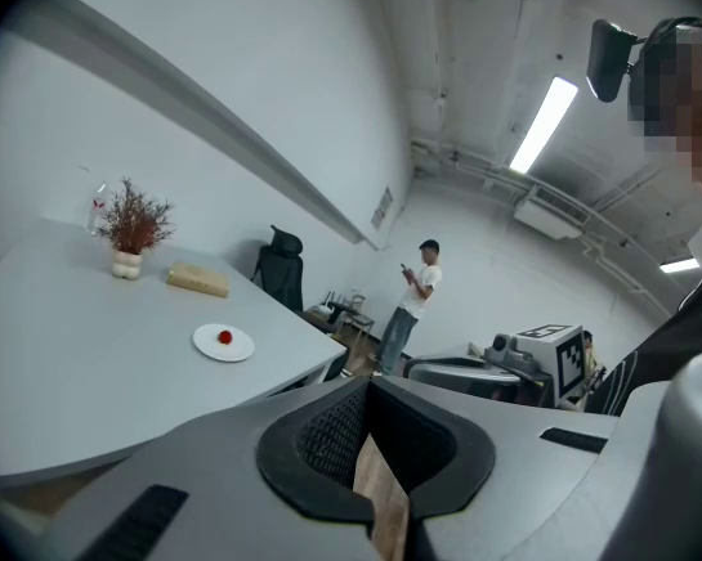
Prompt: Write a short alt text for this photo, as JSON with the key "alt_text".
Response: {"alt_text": "Wide-angle gripper view of a white-walled room with a table and people in the background"}

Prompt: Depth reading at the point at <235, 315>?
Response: 59.3 cm

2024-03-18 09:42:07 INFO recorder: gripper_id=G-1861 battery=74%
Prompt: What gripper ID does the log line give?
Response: The gripper ID in the log line is G-1861.

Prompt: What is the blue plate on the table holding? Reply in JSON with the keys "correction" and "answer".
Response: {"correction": "The plate is white, not blue.", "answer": "a small red object"}

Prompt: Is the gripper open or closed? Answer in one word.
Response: Open

